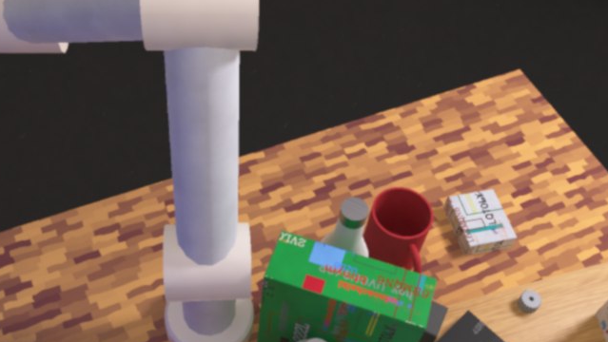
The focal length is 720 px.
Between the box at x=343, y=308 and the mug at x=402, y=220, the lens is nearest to the box.
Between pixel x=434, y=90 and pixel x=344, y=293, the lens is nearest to pixel x=344, y=293.
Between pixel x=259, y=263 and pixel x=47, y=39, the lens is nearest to pixel x=47, y=39.
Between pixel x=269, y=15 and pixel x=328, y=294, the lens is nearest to pixel x=328, y=294.
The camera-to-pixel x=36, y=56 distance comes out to 243.2 cm.
